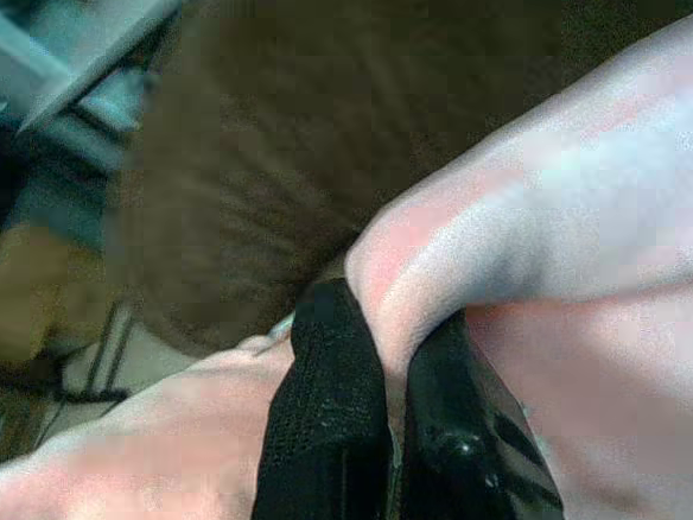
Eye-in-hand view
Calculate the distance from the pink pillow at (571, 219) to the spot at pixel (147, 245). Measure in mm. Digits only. 608
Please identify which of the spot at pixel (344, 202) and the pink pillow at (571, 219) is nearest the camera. pink pillow at (571, 219)
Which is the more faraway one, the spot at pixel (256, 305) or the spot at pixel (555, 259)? spot at pixel (256, 305)
